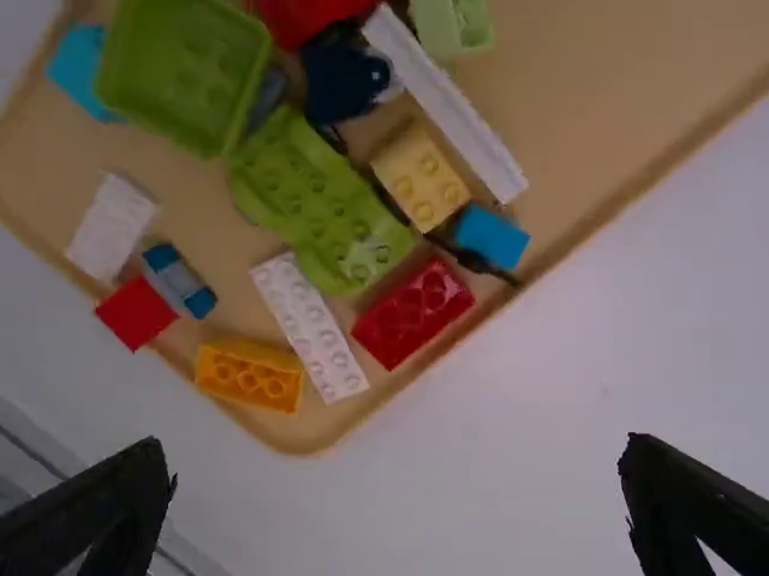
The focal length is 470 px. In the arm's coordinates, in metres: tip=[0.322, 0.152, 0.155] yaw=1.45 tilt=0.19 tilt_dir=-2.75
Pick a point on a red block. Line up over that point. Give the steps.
Red block: pixel (423, 306)
Spot straight below the gripper: (423, 270)
Offset right in the image ≈ 0.000 m
Offset up in the image ≈ -0.020 m
Image right, in the arm's axes = (cos(yaw), sin(yaw)) = (cos(1.45), sin(1.45)) = (0.121, 0.993)
Image up, in the arm's axes = (-sin(yaw), cos(yaw)) = (-0.993, 0.121)
Move = offset right × image right + offset up × image up = 0.000 × (0.121, 0.993) + (-0.020) × (-0.993, 0.121) = (0.020, -0.002) m
Goal = tip + move = (0.322, 0.152) + (0.020, -0.002) = (0.342, 0.150) m
Length of the move = √(0.020² + (-0.002)²) = 0.02010 m
Already lined up (within 0.02 m)? 0.02010 ≥ 0.02, so no
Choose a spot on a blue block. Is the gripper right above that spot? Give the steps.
Blue block: pixel (484, 233)
Spot straight below the gripper: (423, 270)
Offset right in the image ≈ 0.029 m
Offset up in the image ≈ 0.023 m
Image right, in the arm's axes = (cos(yaw), sin(yaw)) = (cos(1.45), sin(1.45)) = (0.121, 0.993)
Image up, in the arm's axes = (-sin(yaw), cos(yaw)) = (-0.993, 0.121)
Move = offset right × image right + offset up × image up = 0.029 × (0.121, 0.993) + 0.023 × (-0.993, 0.121) = (-0.019, 0.032) m
Goal = tip + move = (0.322, 0.152) + (-0.019, 0.032) = (0.303, 0.184) m
Length of the move = √((-0.019)² + 0.032²) = 0.037 m
Lined up (within 0.02 m)? 0.037 ≥ 0.02, so no
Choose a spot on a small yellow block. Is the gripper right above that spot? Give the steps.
Small yellow block: pixel (412, 167)
Spot straight below the gripper: (423, 270)
Offset right in the image ≈ -0.006 m
Offset up in the image ≈ 0.053 m
Image right, in the arm's axes = (cos(yaw), sin(yaw)) = (cos(1.45), sin(1.45)) = (0.121, 0.993)
Image up, in the arm's axes = (-sin(yaw), cos(yaw)) = (-0.993, 0.121)
Move = offset right × image right + offset up × image up = -0.006 × (0.121, 0.993) + 0.053 × (-0.993, 0.121) = (-0.053, 0.000) m
Goal = tip + move = (0.322, 0.152) + (-0.053, 0.000) = (0.269, 0.152) m
Length of the move = √((-0.053)² + 0.000²) = 0.053 m
Lined up (within 0.02 m)? 0.053 ≥ 0.02, so no
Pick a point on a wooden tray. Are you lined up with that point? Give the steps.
Wooden tray: pixel (602, 90)
Spot straight below the gripper: (423, 270)
Offset right in the image ≈ 0.086 m
Offset up in the image ≈ 0.089 m
Image right, in the arm's axes = (cos(yaw), sin(yaw)) = (cos(1.45), sin(1.45)) = (0.121, 0.993)
Image up, in the arm's axes = (-sin(yaw), cos(yaw)) = (-0.993, 0.121)
Move = offset right × image right + offset up × image up = 0.086 × (0.121, 0.993) + 0.089 × (-0.993, 0.121) = (-0.078, 0.096) m
Goal = tip + move = (0.322, 0.152) + (-0.078, 0.096) = (0.244, 0.248) m
Length of the move = √((-0.078)² + 0.096²) = 0.124 m
Lined up (within 0.02 m)? 0.124 ≥ 0.02, so no
